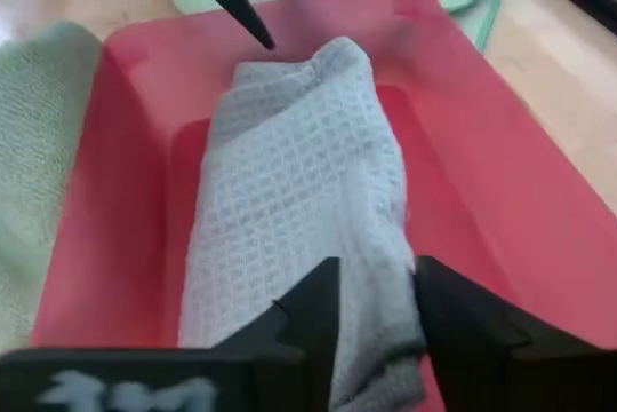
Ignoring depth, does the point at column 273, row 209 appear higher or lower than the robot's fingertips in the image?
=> Higher
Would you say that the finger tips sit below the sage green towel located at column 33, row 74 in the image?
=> Yes
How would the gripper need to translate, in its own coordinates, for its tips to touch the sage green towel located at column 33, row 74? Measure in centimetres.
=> Left by 12.8 centimeters, then up by 5.4 centimeters, then forward by 5.3 centimeters
